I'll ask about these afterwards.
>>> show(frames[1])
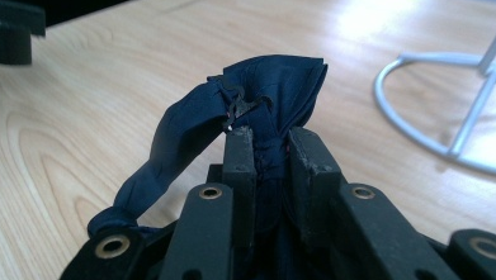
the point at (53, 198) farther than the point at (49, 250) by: 2.1cm
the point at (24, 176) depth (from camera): 16.7cm
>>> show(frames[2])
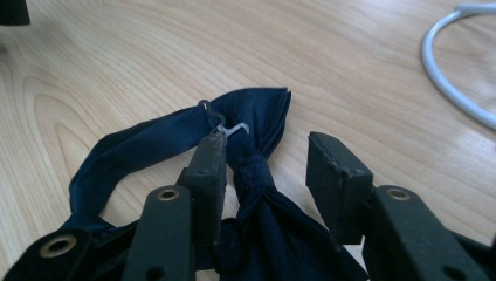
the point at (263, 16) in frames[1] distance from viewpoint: 32.8cm
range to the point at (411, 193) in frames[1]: 14.9cm
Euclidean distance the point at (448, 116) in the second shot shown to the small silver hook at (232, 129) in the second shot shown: 11.7cm
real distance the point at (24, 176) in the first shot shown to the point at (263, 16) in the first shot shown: 28.2cm
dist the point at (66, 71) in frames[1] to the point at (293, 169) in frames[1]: 25.4cm
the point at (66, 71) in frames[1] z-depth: 25.3cm
